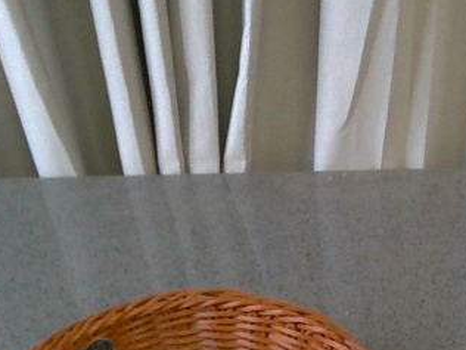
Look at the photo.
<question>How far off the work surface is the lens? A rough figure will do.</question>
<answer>The camera is at 314 millimetres.</answer>
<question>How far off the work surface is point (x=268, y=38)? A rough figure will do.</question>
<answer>It's 148 millimetres up.</answer>
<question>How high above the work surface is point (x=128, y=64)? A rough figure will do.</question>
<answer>It's 127 millimetres up.</answer>
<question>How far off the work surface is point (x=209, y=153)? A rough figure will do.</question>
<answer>It's 28 millimetres up.</answer>
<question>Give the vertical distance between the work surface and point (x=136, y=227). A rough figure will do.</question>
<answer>It's 0 millimetres up.</answer>
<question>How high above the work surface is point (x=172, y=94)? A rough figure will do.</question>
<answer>It's 97 millimetres up.</answer>
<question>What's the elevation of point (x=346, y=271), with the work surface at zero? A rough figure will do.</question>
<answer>Its height is 0 millimetres.</answer>
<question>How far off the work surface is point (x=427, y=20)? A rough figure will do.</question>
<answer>Its height is 167 millimetres.</answer>
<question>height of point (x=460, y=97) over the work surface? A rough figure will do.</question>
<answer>It's 79 millimetres up.</answer>
